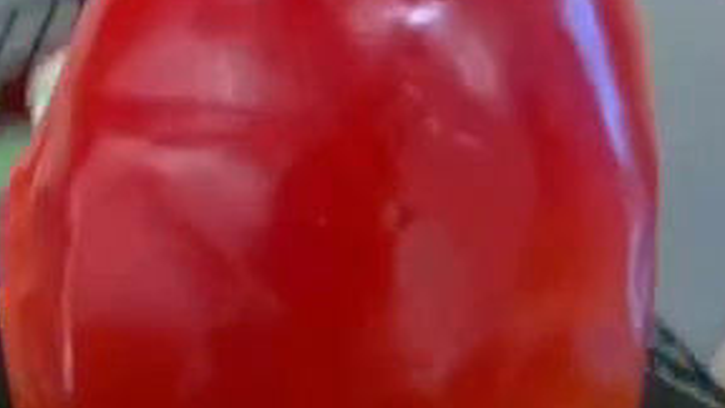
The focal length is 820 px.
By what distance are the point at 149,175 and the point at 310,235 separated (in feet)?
0.05

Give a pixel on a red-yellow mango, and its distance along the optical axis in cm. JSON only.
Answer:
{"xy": [338, 217], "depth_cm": 6.9}

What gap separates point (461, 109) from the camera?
7.0 cm

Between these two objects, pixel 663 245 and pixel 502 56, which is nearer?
pixel 502 56

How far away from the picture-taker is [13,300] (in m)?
0.07

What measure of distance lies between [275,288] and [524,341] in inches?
0.84

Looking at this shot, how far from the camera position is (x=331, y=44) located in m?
0.07

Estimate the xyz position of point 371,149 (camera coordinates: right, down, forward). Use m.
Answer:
(0.000, -0.004, 0.069)

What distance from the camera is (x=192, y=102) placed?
6.8cm

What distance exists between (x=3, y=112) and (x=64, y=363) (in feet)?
0.62

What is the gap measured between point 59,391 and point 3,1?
30.9 centimetres

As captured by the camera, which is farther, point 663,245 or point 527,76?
point 663,245

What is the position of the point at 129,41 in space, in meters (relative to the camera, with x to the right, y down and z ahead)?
(-0.021, -0.014, 0.070)

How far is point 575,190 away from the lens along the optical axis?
0.07 metres

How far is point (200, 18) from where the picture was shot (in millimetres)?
69

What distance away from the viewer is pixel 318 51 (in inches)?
2.68

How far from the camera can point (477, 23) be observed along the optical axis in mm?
70
